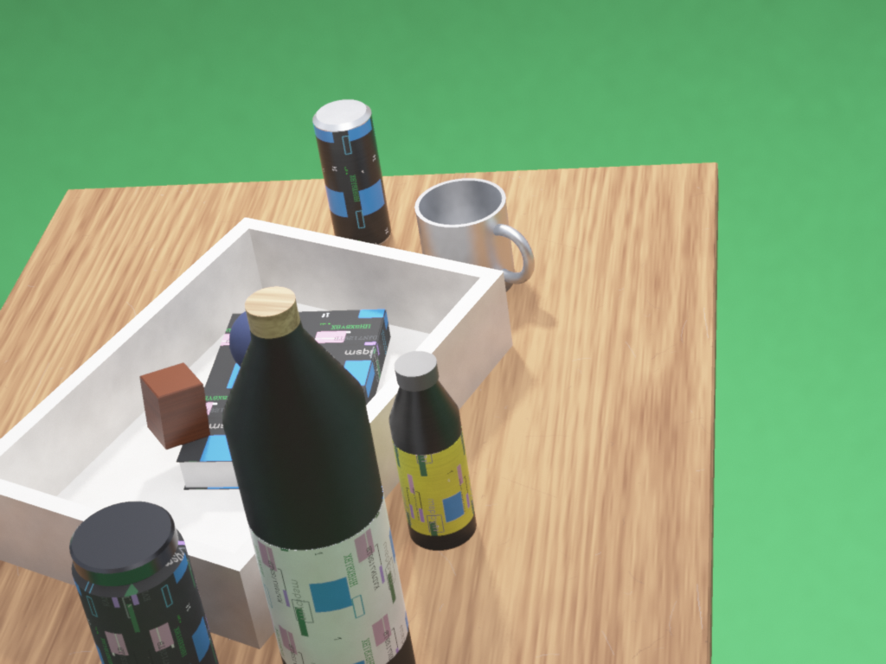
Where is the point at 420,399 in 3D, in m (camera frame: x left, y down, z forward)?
(0.016, 0.047, 1.255)

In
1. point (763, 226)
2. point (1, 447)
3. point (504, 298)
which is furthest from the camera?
point (763, 226)

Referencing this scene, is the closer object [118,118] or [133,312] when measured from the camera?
[133,312]

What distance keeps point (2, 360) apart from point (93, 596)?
0.498m

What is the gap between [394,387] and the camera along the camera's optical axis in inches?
53.77

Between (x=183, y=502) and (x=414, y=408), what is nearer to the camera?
(x=414, y=408)

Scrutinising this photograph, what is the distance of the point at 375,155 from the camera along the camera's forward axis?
162.5cm

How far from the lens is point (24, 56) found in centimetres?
427.3

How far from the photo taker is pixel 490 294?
4.800 ft

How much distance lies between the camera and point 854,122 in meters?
3.545

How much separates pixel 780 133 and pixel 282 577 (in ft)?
8.499

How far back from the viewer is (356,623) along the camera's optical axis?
1150 millimetres

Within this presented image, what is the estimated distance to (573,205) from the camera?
168.7 centimetres

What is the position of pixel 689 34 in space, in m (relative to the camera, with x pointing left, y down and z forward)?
(-0.536, -0.649, 3.938)

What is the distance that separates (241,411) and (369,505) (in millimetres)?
105

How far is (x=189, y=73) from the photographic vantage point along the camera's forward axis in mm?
4089

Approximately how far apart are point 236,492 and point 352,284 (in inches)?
9.45

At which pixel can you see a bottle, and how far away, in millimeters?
(431, 456), 1271 millimeters
